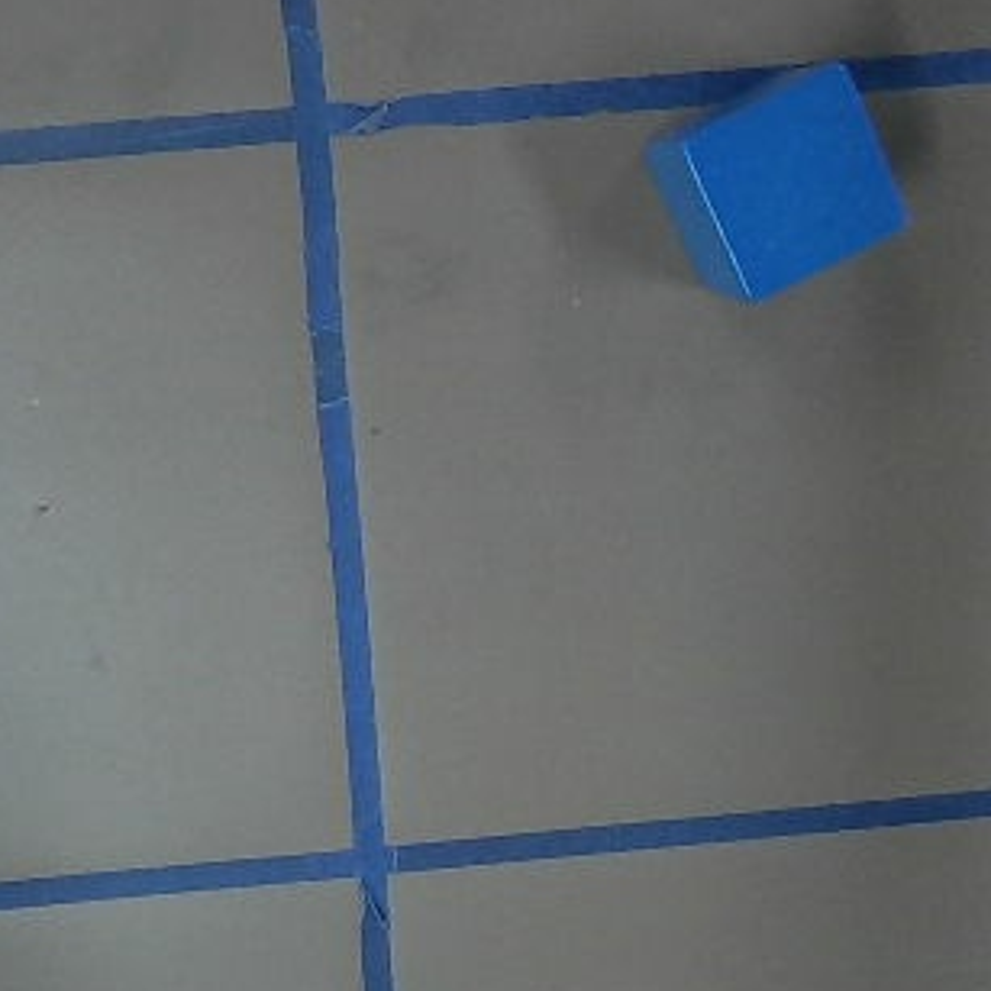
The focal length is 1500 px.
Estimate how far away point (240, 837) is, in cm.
49.9
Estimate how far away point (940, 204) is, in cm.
45.9
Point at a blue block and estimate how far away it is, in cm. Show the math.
Position in the image: (779, 188)
Edges: (739, 100), (819, 269)
Apparent span = √((819 - 739)² + (269 - 100)²) = 187 px
Real span ≈ 5.1 cm
Depth = focal length · real span / apparent span = 1500 · 5.1 / 187 = 40.9 cm
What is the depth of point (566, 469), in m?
0.474
